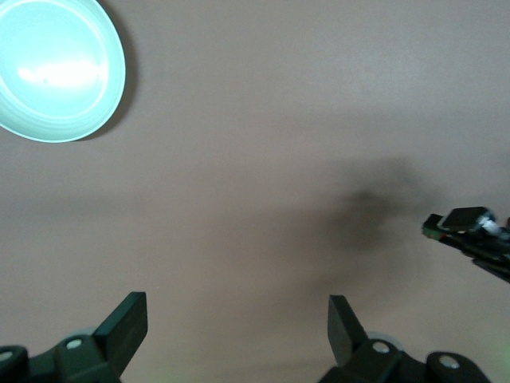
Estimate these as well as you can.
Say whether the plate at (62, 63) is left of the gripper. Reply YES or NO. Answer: YES
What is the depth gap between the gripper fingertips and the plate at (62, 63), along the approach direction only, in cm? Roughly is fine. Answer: approximately 25 cm
